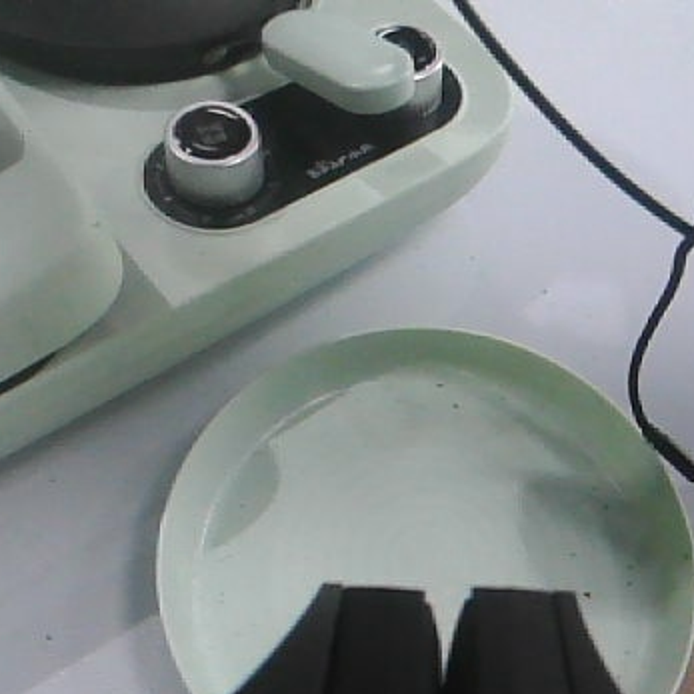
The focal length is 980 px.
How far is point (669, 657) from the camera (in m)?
0.335
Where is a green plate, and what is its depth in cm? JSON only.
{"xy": [437, 461], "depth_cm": 37.6}
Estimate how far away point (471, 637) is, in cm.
10.2
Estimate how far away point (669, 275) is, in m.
0.445
